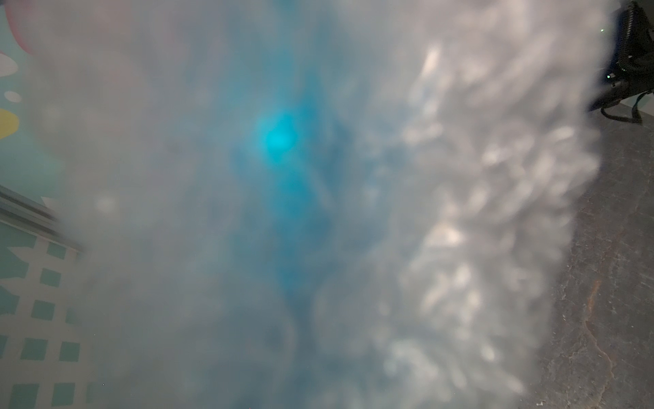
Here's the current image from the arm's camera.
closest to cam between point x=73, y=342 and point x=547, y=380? Point x=547, y=380 sits closer.
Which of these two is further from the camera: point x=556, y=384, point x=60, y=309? It would be point x=60, y=309.
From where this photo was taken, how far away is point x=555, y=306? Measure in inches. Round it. The camera is 13 inches from point x=555, y=306.
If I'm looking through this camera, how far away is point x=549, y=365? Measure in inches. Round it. It's about 12 inches away.
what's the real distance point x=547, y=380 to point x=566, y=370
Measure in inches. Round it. approx 1 inch
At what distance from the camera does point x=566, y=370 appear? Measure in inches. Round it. That's 12 inches.
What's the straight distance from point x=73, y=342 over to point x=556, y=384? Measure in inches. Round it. ~29 inches
